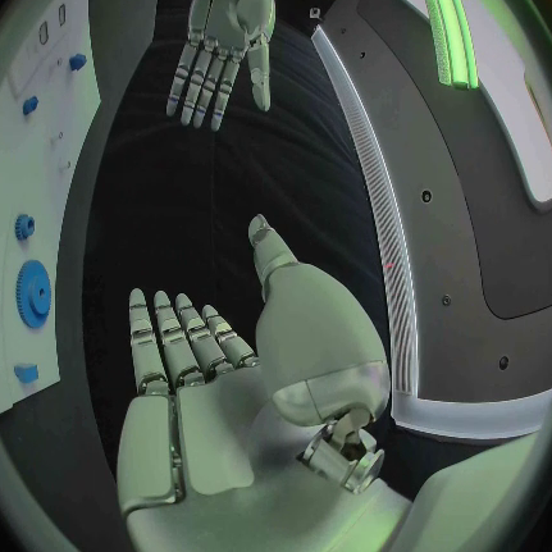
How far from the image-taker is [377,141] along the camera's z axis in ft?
4.14

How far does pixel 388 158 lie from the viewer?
1.19 metres

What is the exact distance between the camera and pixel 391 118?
109.8 centimetres

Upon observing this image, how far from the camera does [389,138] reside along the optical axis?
1149mm

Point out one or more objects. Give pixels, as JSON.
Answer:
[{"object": "gear", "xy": [32, 293]}]
